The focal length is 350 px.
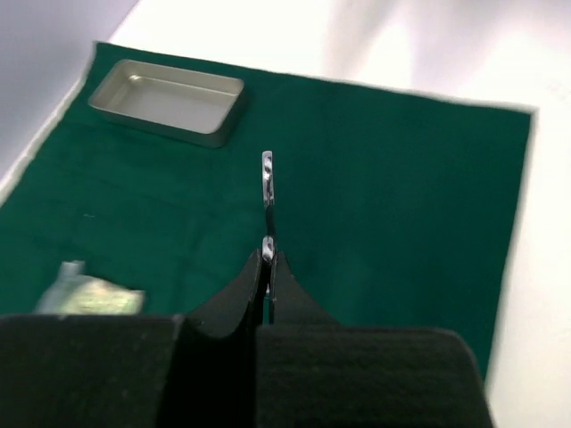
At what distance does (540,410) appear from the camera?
265 millimetres

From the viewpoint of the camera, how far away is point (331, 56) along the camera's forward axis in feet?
1.50

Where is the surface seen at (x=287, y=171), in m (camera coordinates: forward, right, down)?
(0.395, 0.004, -0.050)

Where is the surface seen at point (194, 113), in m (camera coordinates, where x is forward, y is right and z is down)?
(0.456, -0.118, -0.134)

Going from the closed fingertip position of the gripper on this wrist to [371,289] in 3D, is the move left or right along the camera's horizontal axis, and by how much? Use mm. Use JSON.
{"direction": "right", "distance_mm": 87}

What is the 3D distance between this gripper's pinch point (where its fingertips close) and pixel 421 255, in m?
0.23

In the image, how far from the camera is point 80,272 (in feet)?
1.26

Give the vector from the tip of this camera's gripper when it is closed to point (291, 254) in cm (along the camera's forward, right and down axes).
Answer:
(20.4, 1.3, 2.1)

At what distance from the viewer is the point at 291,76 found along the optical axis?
453mm

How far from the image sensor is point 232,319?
7.7 centimetres

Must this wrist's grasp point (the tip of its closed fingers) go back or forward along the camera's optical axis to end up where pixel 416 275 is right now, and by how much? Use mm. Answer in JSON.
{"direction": "forward", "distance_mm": 172}

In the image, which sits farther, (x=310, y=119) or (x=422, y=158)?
(x=310, y=119)

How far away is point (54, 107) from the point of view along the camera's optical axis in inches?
20.13

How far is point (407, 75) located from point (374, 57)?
0.169 feet

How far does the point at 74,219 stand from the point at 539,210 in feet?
1.66

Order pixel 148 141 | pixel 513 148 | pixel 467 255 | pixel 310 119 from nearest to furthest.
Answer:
pixel 467 255 → pixel 513 148 → pixel 310 119 → pixel 148 141

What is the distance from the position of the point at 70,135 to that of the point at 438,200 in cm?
48.2

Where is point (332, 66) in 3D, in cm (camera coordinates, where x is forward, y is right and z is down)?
(45.0, 6.2, -19.4)

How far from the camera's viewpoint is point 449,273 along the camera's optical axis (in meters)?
0.32

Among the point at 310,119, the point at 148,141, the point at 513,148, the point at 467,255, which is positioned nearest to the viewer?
the point at 467,255

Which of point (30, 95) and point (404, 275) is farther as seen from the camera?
point (30, 95)

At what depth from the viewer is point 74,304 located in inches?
14.02

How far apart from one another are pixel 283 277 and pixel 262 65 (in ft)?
1.41

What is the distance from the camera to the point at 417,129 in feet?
1.27

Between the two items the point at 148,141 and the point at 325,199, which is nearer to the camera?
the point at 325,199

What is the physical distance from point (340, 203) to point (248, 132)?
150mm

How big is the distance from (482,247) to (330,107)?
0.748ft
